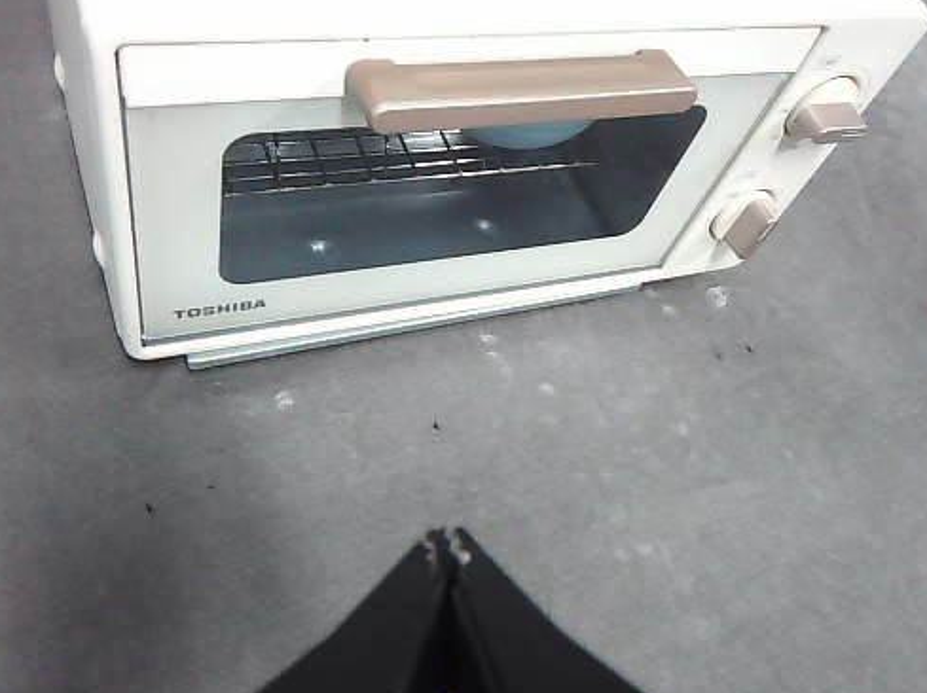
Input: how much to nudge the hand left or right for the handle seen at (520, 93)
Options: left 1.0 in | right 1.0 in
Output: right 1.0 in
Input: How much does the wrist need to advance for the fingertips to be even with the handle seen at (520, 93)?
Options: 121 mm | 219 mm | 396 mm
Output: 219 mm
